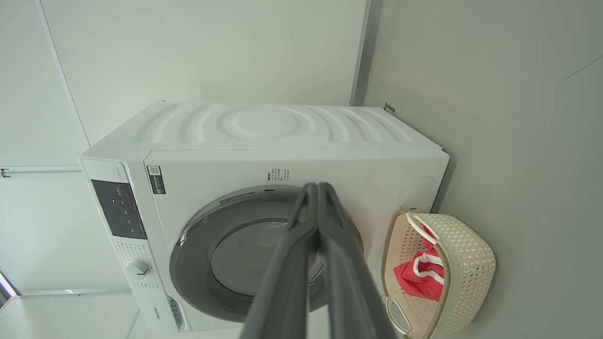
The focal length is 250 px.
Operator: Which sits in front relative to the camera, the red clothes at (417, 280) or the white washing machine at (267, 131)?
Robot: red clothes
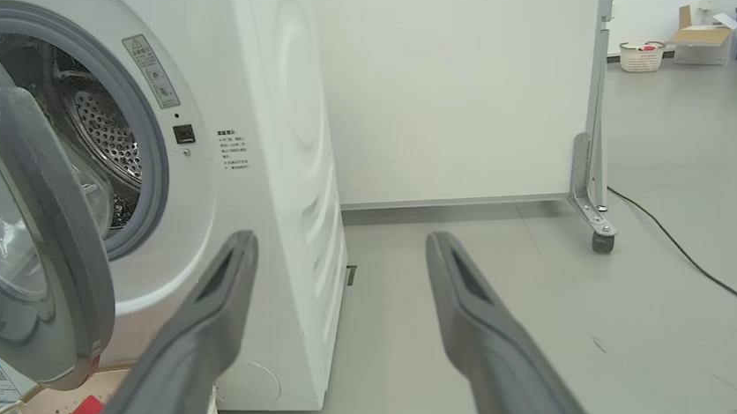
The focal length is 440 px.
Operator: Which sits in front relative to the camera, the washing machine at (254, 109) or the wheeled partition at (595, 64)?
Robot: washing machine
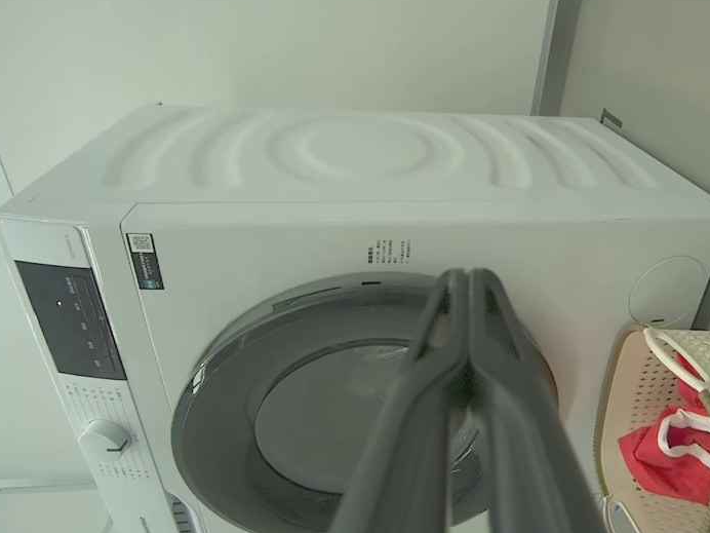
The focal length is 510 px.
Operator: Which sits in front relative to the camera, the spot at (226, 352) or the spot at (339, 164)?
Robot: spot at (226, 352)
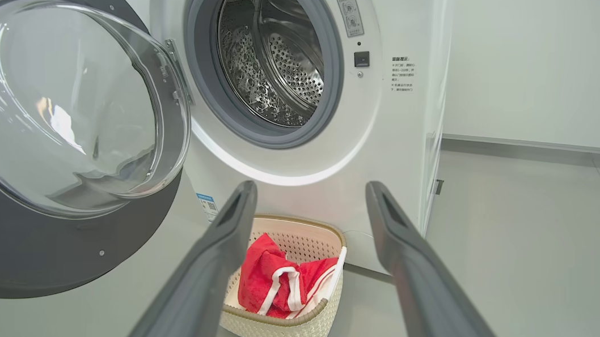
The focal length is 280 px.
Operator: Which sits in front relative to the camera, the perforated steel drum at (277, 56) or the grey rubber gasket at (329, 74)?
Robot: grey rubber gasket
